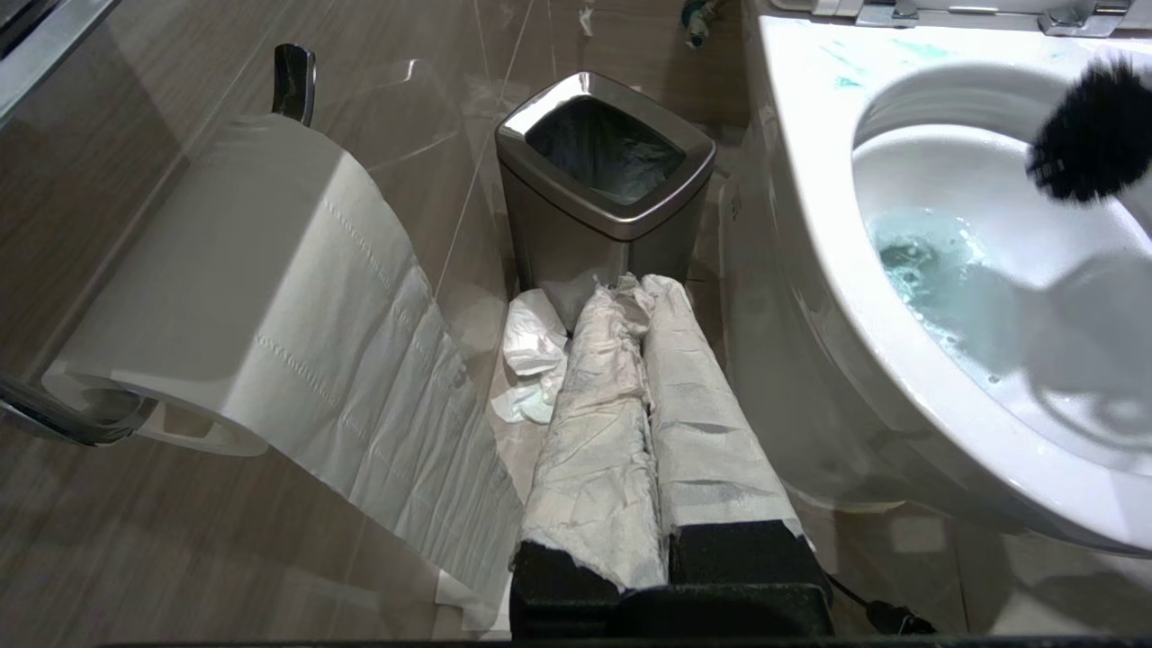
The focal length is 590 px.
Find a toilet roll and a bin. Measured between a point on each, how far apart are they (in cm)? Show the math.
Toilet roll: at (262, 320), depth ≈ 18.9 cm
Bin: at (606, 160), depth ≈ 78.6 cm
Offset in the image plane ≈ 26.2 cm
Depth offset = 78.6 - 18.9 = 59.7 cm
Straight-line distance = sqrt(offset in the image plane^2 + depth offset^2) = sqrt(26.2^2 + 59.7^2) = 65.2 cm
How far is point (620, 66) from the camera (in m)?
1.06
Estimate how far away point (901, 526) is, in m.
0.72
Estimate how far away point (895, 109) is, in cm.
56.7
